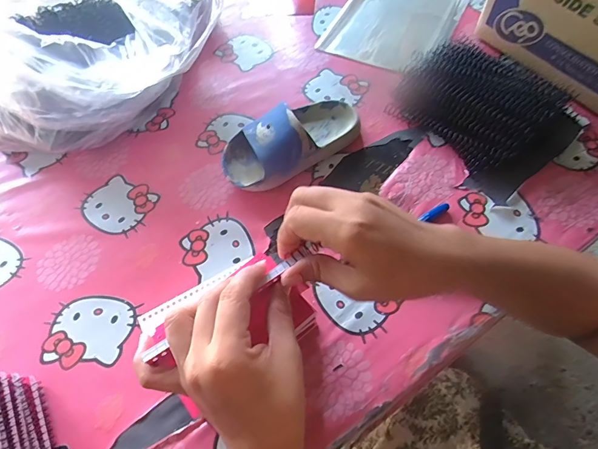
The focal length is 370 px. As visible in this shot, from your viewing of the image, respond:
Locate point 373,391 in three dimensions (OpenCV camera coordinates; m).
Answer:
(0.066, 0.148, 0.324)

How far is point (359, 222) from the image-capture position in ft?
0.738

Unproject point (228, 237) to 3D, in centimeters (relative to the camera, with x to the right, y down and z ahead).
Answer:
(-7.8, 1.4, 40.7)

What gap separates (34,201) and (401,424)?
51.7 cm

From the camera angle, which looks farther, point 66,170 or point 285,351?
point 66,170

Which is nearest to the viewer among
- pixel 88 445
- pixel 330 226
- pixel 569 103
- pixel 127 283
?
pixel 330 226

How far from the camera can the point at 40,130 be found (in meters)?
0.417

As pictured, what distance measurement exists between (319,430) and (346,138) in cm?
31.5

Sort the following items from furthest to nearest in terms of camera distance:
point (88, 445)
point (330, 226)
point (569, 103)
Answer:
point (569, 103)
point (88, 445)
point (330, 226)

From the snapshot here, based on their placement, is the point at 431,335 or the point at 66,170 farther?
the point at 66,170

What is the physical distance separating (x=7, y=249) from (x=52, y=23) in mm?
278

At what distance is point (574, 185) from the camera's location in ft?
1.348

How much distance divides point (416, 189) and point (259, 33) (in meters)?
0.365

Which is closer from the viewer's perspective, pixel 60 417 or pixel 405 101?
pixel 60 417

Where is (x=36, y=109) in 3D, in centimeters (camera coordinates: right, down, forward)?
(-28.5, -12.5, 39.9)

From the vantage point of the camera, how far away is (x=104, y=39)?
17.75 inches

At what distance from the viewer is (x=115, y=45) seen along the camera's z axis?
0.447 meters

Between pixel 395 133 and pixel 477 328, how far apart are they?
0.814 ft

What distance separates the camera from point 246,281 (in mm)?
241

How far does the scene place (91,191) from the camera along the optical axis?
0.448 meters

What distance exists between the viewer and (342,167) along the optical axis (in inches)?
17.40

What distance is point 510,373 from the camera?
1100 millimetres

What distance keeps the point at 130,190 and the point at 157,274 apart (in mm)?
121
